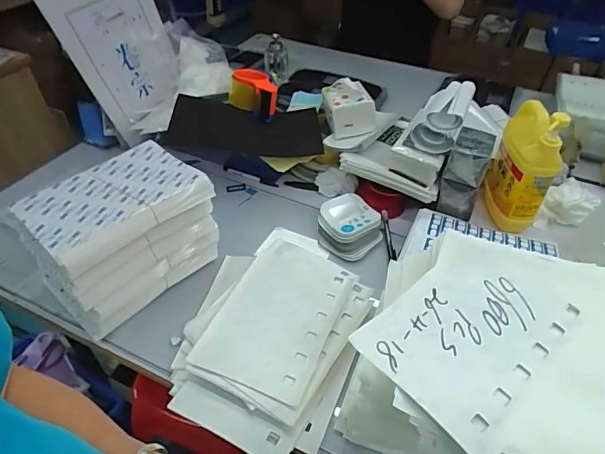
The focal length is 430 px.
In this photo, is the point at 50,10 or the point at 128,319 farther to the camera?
the point at 50,10

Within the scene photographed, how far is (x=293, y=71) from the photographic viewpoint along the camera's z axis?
113.0 cm

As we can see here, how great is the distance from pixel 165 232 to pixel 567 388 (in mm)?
530

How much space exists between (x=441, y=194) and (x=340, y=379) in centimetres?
38.4

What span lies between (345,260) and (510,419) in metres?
0.401

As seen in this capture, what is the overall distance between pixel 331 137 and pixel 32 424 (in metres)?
0.674

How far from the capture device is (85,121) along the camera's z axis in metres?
0.958

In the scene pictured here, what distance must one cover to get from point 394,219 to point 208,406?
0.470 metres

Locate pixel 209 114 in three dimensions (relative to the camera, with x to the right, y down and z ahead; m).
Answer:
(-0.194, -0.235, 0.905)

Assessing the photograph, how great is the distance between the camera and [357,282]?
68.0cm

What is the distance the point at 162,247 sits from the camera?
2.108 ft

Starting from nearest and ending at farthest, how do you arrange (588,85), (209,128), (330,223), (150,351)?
1. (150,351)
2. (330,223)
3. (209,128)
4. (588,85)

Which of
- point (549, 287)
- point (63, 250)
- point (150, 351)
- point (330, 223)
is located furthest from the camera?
point (330, 223)

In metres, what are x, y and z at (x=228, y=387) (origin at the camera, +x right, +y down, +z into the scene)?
(-0.096, 0.209, 0.562)

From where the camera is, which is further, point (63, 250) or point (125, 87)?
point (125, 87)

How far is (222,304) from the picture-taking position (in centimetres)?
64.7

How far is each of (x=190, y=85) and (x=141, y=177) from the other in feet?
1.249

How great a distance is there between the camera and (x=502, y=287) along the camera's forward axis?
485mm

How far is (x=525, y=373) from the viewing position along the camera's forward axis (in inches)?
16.36

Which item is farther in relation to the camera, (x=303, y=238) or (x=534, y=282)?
(x=303, y=238)

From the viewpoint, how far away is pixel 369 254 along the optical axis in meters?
0.750

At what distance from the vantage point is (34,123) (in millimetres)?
1366

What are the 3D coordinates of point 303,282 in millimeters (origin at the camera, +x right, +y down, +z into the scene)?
(3, 86, 676)
